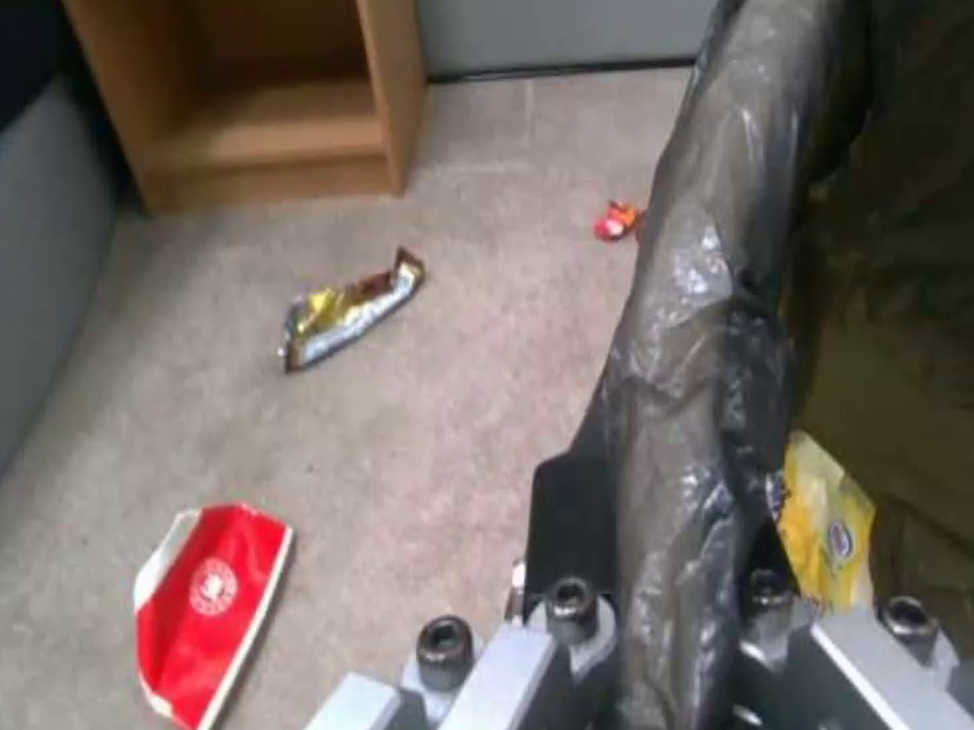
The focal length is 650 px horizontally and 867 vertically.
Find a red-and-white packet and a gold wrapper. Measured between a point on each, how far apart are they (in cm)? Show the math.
Red-and-white packet: pixel (204, 590), depth ≈ 54.5 cm
Gold wrapper: pixel (324, 320), depth ≈ 76.3 cm
Offset in the image plane ≈ 19.6 cm
Depth offset = 76.3 - 54.5 = 21.8 cm
Straight-line distance = √(offset in the image plane² + depth offset²) = √(19.6² + 21.8²) = 29.3 cm
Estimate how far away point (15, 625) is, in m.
0.582
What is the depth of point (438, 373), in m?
0.754
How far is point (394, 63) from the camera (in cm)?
96.3
